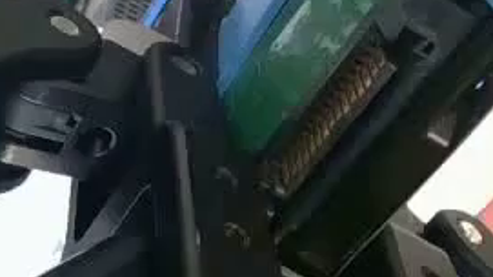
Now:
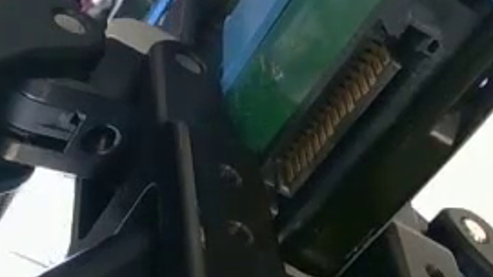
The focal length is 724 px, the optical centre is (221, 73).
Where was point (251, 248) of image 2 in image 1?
on the gripper
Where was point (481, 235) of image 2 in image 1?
on the gripper
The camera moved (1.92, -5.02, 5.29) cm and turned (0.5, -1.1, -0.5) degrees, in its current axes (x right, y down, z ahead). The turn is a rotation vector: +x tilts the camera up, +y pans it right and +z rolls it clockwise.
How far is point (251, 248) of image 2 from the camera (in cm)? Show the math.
In image 1: it moves with the camera, so can't triangulate
Depth ≈ 8.3 cm
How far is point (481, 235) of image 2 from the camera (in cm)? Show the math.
In image 1: it moves with the camera, so can't triangulate
Depth ≈ 11.7 cm
